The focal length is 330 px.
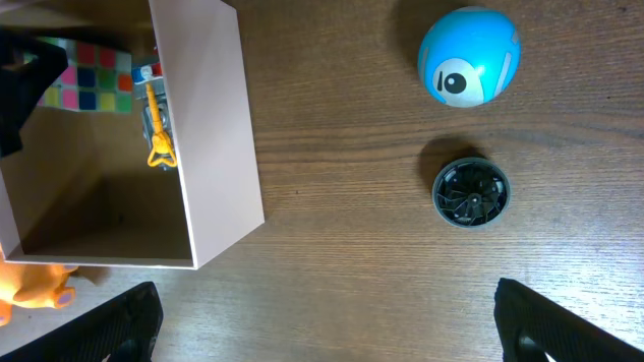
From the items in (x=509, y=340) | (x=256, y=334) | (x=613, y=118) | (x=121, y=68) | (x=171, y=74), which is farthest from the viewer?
(x=256, y=334)

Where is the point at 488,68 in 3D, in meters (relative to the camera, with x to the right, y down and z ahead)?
(0.096, -0.064, 0.189)

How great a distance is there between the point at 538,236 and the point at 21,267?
48.4 centimetres

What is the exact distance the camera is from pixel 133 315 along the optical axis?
8.4cm

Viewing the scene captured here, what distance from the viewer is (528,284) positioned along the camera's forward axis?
0.259 metres

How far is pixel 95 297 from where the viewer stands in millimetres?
393

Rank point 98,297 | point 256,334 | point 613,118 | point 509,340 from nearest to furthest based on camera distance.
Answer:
point 509,340, point 613,118, point 256,334, point 98,297

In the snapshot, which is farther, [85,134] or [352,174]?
[85,134]

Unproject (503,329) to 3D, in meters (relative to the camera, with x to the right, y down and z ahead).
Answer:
(0.049, 0.041, 0.090)

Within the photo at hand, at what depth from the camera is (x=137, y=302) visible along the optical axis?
8.6 cm

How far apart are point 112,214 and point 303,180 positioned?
8.90 inches

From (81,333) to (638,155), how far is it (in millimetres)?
312

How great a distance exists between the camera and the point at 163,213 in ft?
1.109

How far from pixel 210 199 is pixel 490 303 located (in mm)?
238

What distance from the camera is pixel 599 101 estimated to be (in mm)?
224

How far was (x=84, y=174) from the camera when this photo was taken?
348 mm

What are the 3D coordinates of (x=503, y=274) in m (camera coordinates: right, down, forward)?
(0.144, 0.074, 0.263)

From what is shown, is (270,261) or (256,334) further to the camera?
(256,334)

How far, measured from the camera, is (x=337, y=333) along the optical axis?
1.029 ft

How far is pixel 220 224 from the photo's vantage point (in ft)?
0.805

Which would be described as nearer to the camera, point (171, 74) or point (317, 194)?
point (171, 74)

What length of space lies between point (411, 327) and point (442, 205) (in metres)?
0.123

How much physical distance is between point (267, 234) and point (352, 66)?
6.63 inches
